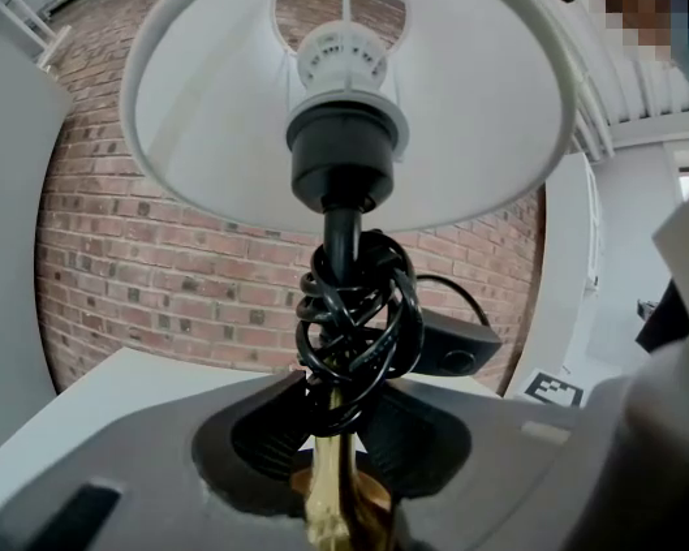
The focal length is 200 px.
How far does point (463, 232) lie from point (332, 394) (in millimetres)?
769

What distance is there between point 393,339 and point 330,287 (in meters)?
0.032

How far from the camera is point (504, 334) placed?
2.825ft

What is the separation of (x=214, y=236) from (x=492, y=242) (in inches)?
39.68

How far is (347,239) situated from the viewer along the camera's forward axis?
0.077m

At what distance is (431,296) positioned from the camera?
653 mm

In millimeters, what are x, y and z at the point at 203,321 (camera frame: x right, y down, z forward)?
(-369, 121, 437)

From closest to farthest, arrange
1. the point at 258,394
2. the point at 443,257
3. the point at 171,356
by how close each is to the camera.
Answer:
the point at 258,394 → the point at 171,356 → the point at 443,257

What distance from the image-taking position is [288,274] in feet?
1.626

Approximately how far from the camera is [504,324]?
0.847 m

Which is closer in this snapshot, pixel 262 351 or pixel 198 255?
pixel 198 255

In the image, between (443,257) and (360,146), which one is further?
(443,257)

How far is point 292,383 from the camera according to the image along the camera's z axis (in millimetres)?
75

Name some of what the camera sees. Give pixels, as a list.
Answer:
- brass stem [334,507]

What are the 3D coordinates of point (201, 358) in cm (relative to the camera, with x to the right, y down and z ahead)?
(-39.5, 23.3, 44.1)

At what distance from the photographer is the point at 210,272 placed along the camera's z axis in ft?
1.417

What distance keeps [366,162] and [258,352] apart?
55.2cm

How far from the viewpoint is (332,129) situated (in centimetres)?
6.5
